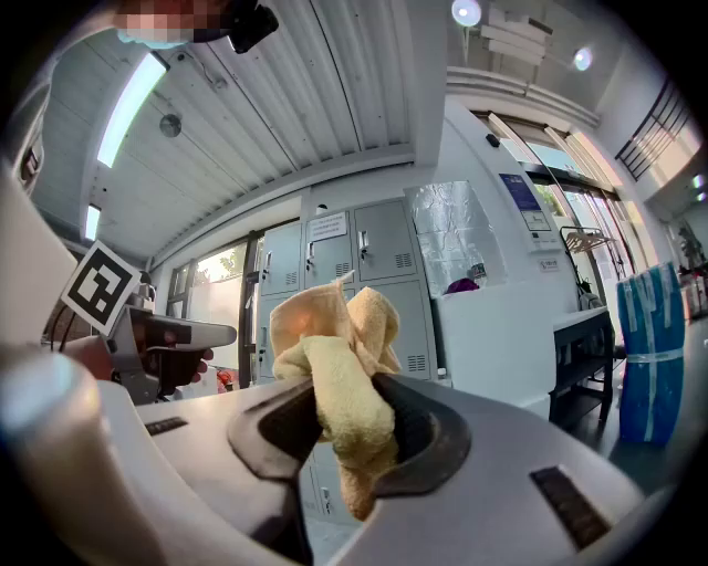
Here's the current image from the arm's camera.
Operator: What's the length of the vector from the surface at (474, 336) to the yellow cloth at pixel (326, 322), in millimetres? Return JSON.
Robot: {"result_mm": 642}
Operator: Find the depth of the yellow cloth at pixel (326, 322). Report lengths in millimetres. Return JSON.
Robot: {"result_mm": 110}
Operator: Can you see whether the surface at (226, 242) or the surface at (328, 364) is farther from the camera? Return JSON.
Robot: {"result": "surface at (226, 242)"}
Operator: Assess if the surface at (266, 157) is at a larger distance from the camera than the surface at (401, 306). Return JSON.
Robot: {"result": true}
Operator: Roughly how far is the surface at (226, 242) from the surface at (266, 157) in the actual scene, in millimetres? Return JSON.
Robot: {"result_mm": 1463}
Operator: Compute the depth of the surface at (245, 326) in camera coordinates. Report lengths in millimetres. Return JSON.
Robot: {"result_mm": 1711}
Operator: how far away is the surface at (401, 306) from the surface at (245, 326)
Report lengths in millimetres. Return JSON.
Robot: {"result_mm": 1812}
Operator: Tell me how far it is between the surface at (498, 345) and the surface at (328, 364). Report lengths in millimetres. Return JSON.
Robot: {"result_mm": 710}
